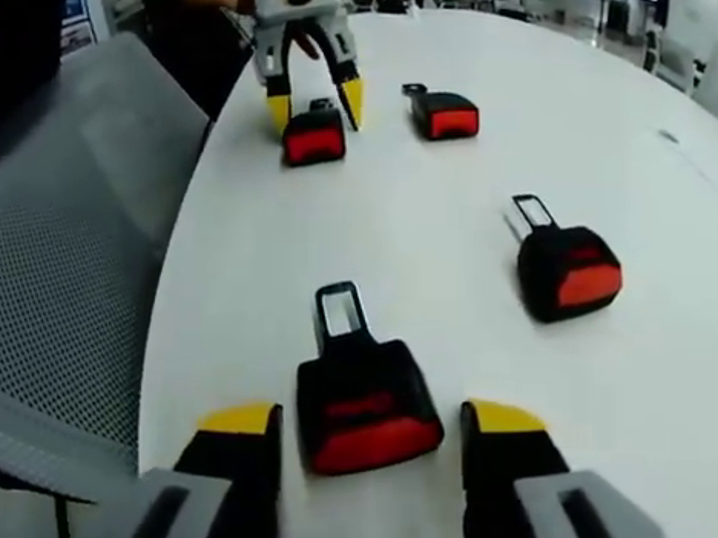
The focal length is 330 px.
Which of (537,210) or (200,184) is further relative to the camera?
(200,184)

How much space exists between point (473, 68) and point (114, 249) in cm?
52.9

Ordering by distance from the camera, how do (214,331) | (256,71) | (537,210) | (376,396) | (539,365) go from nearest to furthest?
(376,396) < (539,365) < (214,331) < (537,210) < (256,71)

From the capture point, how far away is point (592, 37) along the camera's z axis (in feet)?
10.224

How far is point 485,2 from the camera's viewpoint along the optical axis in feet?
11.231

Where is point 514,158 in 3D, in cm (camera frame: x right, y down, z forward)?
(12.9, -9.1, 23.5)

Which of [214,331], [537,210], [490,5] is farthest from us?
[490,5]

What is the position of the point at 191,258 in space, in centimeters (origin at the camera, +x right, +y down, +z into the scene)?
(-11.4, -0.7, 20.0)

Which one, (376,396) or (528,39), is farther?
(528,39)

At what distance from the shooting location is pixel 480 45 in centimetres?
55.3

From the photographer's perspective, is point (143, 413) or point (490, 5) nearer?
point (143, 413)

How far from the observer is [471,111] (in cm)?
24.0

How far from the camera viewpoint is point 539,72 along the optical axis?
415 millimetres

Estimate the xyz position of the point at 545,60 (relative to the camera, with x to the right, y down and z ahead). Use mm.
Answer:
(385, -429, 483)

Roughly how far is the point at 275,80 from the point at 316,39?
6.5 centimetres

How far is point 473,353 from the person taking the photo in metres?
0.137

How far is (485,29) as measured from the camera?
72.8 cm

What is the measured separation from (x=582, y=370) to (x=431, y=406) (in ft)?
0.266

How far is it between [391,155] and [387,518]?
0.801 feet

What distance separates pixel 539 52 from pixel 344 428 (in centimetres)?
80.5

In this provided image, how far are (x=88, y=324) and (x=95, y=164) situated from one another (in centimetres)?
13.5

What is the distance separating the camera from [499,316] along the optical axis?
0.148 metres

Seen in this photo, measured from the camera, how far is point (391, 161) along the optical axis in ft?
0.805
